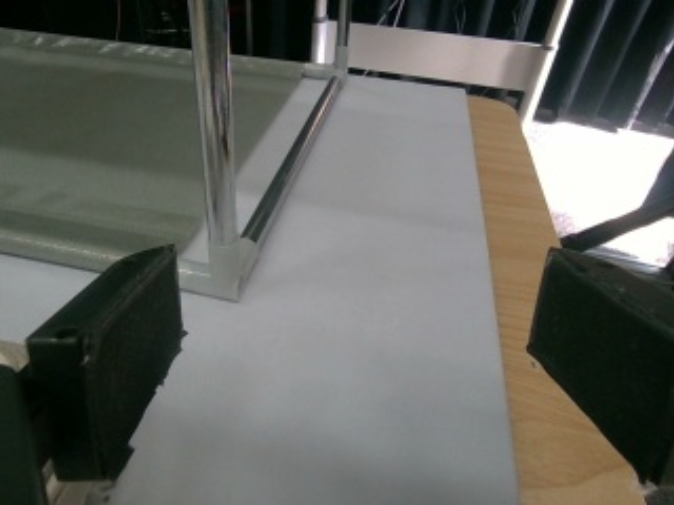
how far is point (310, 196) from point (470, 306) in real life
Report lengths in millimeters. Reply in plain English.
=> Somewhere around 99 mm.
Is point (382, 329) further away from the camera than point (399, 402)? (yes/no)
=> yes
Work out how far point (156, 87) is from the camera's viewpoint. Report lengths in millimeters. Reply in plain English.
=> 337 mm.
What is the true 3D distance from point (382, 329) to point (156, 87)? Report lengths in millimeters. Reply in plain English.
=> About 272 mm apart.
